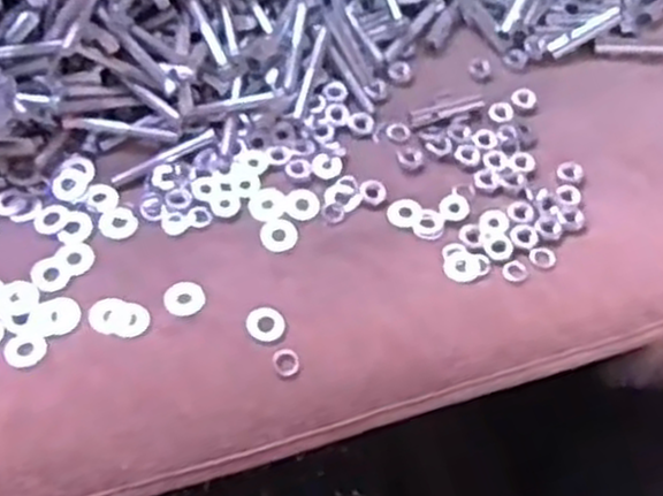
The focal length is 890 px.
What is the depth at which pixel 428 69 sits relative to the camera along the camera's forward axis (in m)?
0.49

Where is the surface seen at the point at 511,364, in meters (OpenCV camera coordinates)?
(0.084, 0.054, 0.419)

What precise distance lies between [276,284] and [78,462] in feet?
0.38

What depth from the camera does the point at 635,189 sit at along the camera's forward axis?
0.46 metres

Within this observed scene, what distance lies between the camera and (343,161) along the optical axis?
459mm

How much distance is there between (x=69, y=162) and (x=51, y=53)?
0.05 meters

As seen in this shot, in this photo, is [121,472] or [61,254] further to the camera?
[61,254]

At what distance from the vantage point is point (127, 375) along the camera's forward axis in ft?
1.30

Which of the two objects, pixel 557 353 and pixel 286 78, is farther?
pixel 286 78

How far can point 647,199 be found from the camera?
1.492 ft

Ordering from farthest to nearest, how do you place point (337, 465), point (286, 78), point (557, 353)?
1. point (337, 465)
2. point (286, 78)
3. point (557, 353)

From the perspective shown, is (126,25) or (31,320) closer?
(31,320)

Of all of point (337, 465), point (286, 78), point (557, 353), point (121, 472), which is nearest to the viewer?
point (121, 472)

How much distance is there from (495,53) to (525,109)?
1.58 inches

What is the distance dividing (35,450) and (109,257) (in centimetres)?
9.3

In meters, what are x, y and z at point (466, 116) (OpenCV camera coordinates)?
(0.073, -0.071, 0.479)

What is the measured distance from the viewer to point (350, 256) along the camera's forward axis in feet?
1.43

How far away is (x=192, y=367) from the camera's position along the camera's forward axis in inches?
15.75

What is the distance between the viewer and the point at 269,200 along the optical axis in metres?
0.45

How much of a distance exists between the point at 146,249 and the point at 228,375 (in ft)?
0.25

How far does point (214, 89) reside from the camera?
466mm

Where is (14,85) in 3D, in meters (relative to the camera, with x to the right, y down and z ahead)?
(-0.149, -0.077, 0.421)

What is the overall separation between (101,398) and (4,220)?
0.340ft
